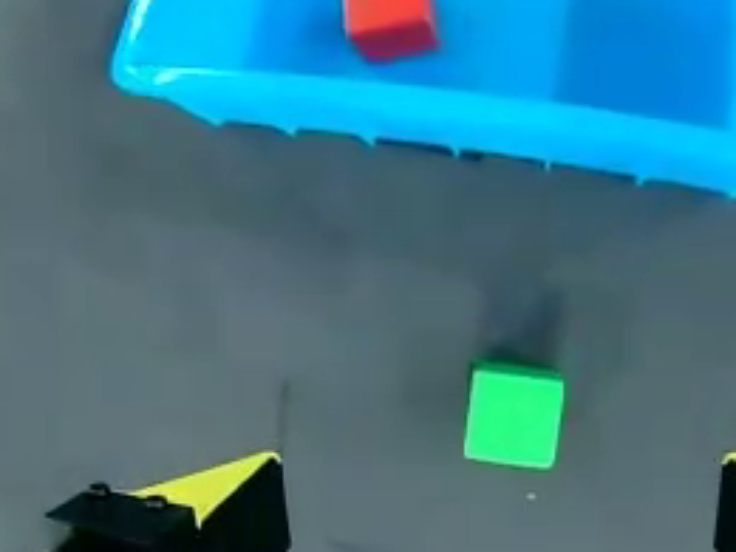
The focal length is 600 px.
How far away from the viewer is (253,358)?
242mm

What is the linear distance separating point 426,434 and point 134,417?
0.136 meters

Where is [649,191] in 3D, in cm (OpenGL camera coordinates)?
(10.3, 3.2, -20.3)

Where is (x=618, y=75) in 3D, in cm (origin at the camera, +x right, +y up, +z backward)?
(9.2, 7.7, -20.4)

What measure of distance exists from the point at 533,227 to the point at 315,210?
85 millimetres

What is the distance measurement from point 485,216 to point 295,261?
0.077 metres

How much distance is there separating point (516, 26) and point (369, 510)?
0.655ft

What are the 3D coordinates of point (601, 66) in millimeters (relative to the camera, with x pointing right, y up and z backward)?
(86, 81, -206)

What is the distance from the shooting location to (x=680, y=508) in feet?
0.634

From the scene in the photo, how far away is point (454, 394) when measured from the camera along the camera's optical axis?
22.0cm

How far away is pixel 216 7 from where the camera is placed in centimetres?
22.2

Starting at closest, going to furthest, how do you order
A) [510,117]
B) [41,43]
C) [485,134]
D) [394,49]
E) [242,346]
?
[510,117] → [485,134] → [394,49] → [242,346] → [41,43]

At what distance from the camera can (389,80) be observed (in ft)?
0.751

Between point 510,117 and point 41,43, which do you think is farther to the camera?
point 41,43

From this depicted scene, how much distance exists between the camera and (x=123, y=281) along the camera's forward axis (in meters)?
0.262

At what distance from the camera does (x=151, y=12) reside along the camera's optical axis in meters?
0.186

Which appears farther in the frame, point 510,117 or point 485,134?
point 485,134

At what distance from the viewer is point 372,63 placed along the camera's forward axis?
23.0cm

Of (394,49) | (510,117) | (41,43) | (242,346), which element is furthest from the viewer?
(41,43)

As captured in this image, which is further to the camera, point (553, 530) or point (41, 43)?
point (41, 43)

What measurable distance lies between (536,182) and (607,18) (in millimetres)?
74

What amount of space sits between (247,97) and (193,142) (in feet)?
0.296

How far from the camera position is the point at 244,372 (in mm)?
243
